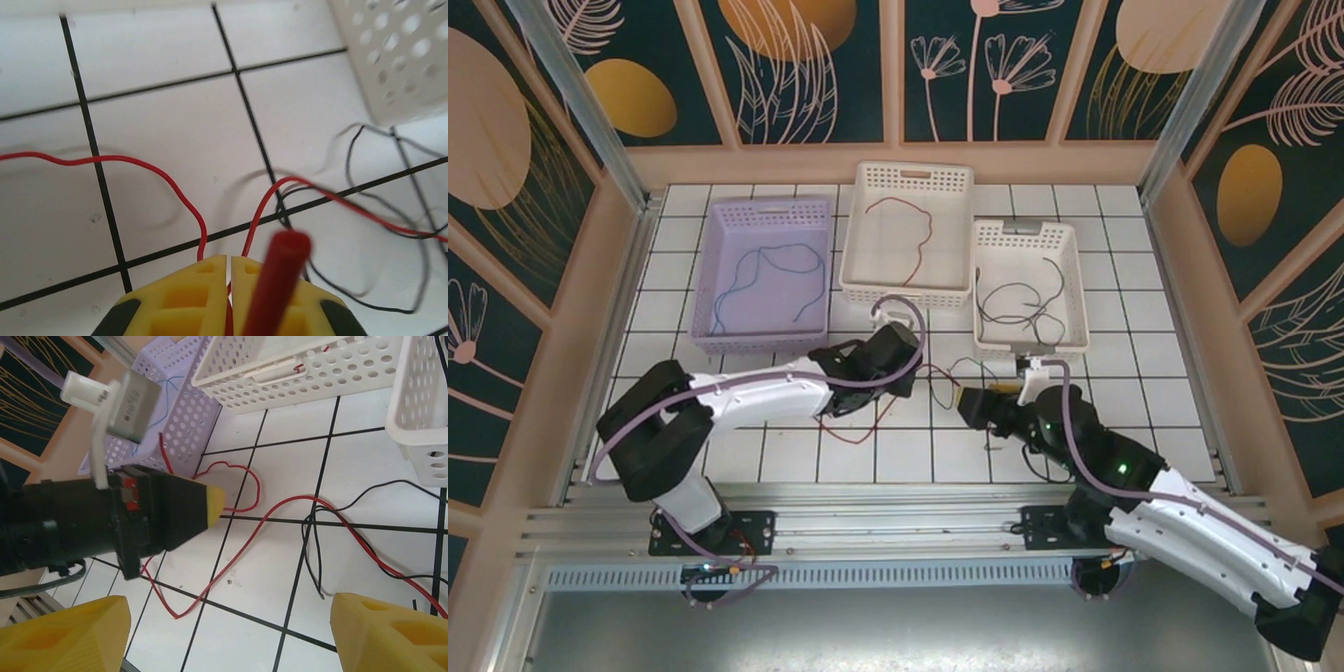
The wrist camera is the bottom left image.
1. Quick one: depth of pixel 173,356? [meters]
roughly 0.610 m
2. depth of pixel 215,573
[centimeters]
roughly 31.0 cm
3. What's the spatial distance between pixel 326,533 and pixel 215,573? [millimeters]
roughly 129 mm
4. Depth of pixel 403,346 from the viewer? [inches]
roughly 7.2 in
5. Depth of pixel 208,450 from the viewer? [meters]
roughly 0.425 m
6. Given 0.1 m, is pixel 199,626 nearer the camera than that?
no
